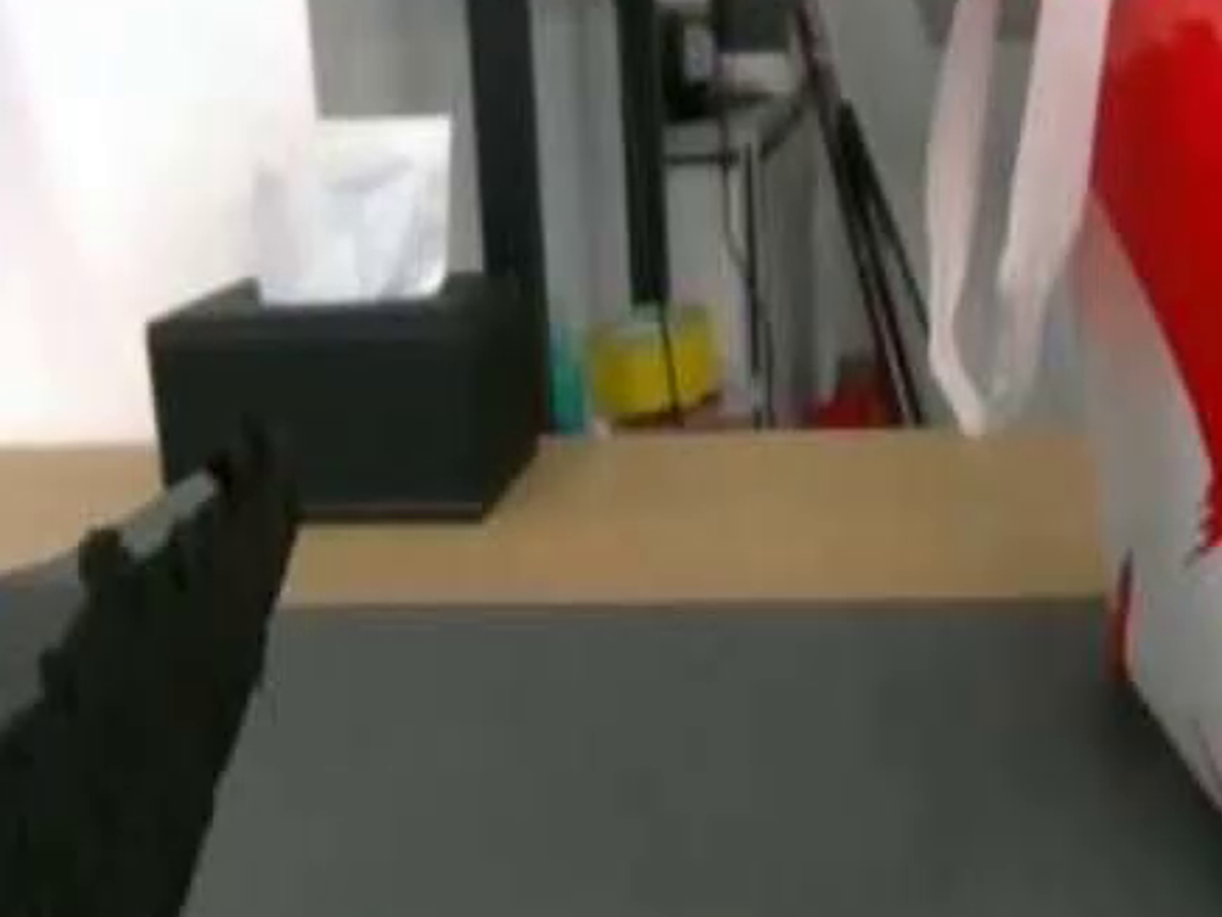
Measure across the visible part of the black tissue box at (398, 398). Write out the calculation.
Real size ≈ 22.9 cm
Edges: (155, 408), (541, 393)
Size in the image = √((541 - 155)² + (408 - 393)²) = 386 px
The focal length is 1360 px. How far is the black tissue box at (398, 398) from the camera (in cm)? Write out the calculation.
Distance from the camera = focal length × real size / size in the image = 1360 × 22.9 / 386 = 80.7 cm
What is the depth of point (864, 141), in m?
2.950
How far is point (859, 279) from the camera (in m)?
2.847
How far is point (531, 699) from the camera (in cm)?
58.1
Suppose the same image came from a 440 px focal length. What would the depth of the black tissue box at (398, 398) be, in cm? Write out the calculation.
Distance from the camera = focal length × real size / size in the image = 440 × 22.9 / 386 = 26.1 cm
